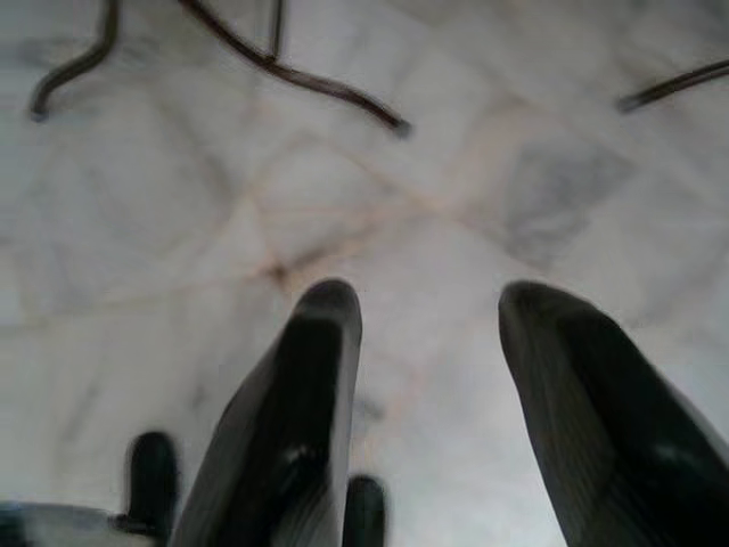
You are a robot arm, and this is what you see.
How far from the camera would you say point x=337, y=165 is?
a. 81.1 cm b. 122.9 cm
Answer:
a
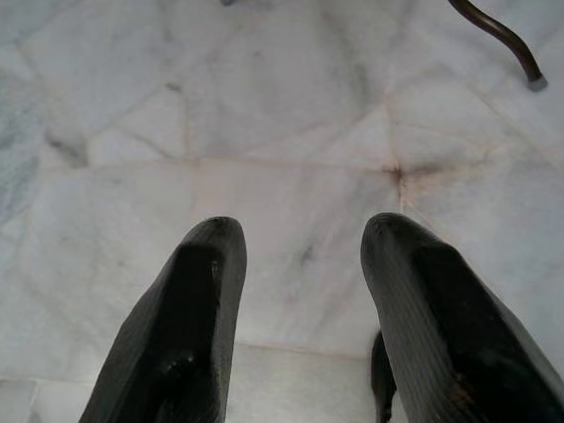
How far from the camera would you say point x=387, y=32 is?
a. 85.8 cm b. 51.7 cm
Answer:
a
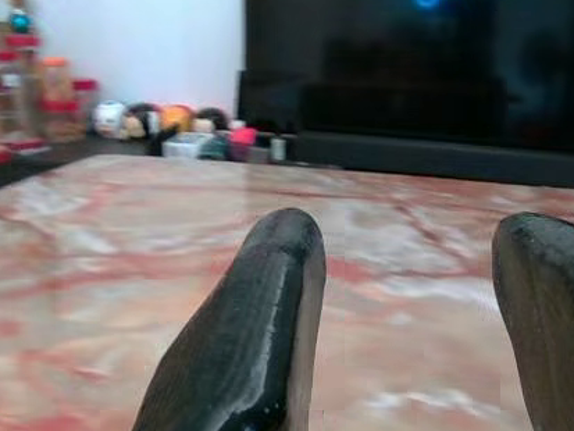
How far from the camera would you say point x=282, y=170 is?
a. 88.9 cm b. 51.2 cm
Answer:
a
